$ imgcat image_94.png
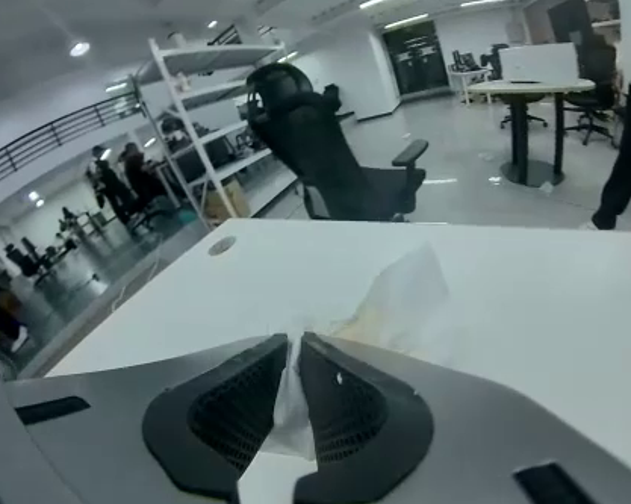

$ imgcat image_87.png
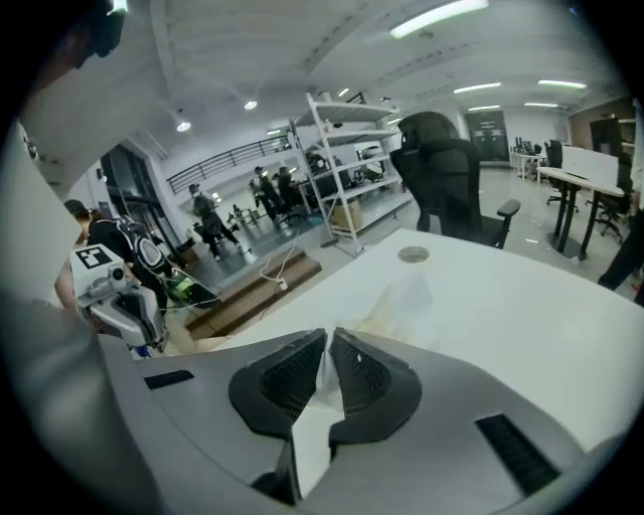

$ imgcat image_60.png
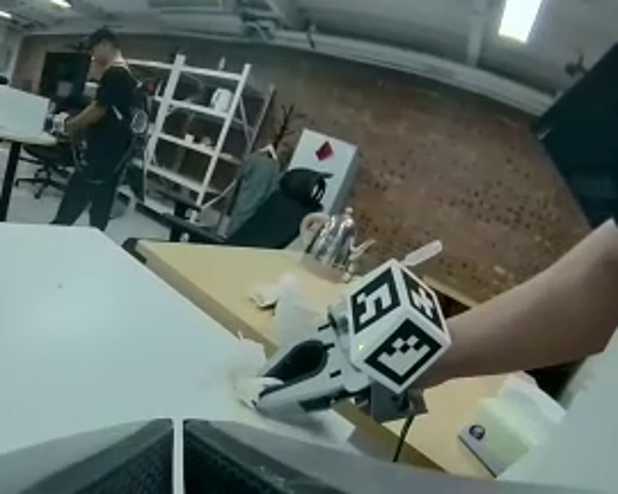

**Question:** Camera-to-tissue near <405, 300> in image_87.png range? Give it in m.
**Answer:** 0.19 meters.

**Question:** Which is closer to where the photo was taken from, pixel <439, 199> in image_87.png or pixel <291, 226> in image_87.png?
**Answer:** Pixel <439, 199> in image_87.png.

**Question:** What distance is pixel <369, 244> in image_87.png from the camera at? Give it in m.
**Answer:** 1.93 meters.

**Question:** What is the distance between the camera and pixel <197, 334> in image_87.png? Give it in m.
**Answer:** 1.33 meters.

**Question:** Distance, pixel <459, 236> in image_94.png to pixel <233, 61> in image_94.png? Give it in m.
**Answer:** 3.20 meters.

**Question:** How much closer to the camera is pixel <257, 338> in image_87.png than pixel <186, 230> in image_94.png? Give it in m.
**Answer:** 2.09 meters.

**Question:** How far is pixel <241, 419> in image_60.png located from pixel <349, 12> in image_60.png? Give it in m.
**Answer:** 3.98 meters.

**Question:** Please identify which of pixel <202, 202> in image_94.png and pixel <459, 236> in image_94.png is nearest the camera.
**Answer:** Pixel <459, 236> in image_94.png.

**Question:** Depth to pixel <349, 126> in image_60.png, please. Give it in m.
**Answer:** 3.71 meters.

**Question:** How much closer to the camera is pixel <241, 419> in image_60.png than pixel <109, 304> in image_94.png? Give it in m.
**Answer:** 1.29 meters.

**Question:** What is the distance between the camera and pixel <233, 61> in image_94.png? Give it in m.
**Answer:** 2.14 meters.

